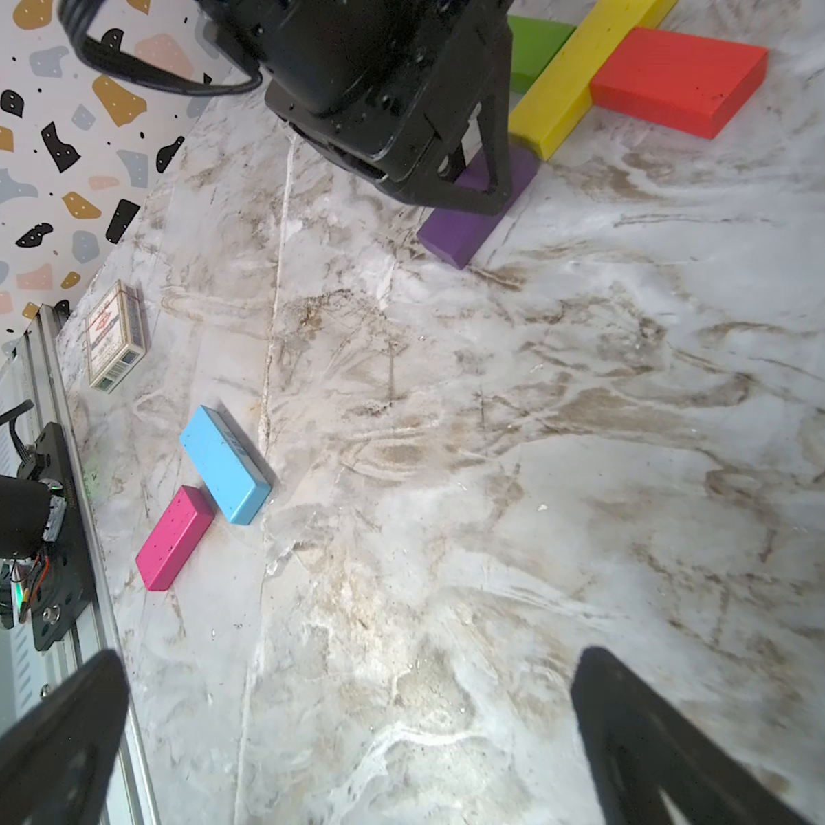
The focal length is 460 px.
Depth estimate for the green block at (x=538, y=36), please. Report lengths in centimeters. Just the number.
24.9
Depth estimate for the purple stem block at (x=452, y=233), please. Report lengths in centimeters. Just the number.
24.1
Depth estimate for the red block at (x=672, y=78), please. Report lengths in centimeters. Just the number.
20.0
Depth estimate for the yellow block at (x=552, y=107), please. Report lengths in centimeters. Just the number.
23.0
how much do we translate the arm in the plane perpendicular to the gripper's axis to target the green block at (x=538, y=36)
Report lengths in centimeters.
9.8 to the right, 14.4 up
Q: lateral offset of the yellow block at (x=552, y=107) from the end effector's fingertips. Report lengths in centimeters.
9.7 to the right
